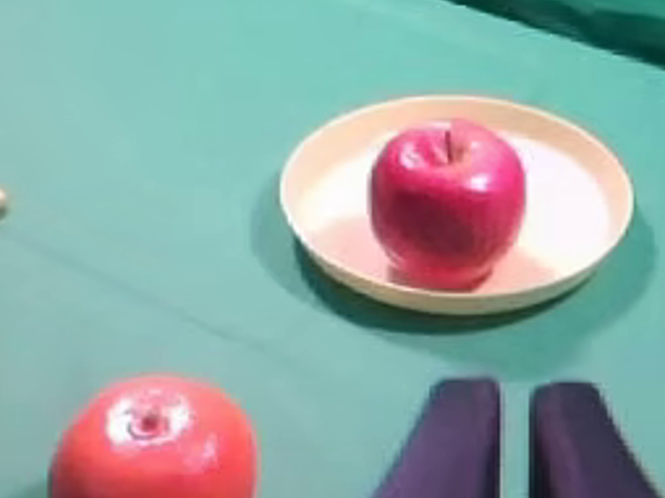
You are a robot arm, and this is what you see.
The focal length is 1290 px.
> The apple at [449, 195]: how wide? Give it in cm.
~7.4 centimeters
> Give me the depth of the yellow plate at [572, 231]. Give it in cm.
~68.6 centimeters
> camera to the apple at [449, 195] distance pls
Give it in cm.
~60.2 centimeters
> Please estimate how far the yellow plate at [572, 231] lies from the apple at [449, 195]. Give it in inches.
~4.2 inches
